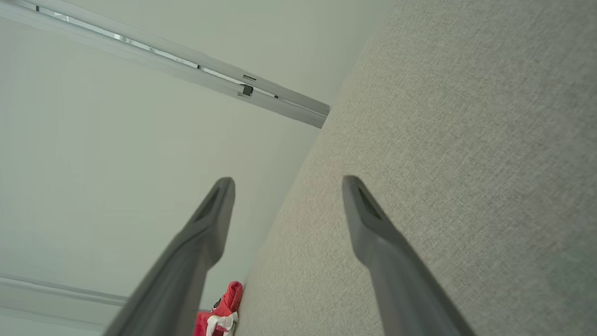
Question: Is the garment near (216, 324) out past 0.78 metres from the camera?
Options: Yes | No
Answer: No

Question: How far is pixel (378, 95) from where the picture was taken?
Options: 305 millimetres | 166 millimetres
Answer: 305 millimetres

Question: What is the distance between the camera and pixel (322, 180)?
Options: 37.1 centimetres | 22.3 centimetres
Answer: 37.1 centimetres

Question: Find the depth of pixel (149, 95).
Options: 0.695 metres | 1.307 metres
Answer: 0.695 metres

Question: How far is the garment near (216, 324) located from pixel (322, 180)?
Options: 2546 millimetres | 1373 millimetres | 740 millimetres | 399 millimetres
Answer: 399 millimetres

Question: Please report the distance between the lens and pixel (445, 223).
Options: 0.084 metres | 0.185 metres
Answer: 0.185 metres

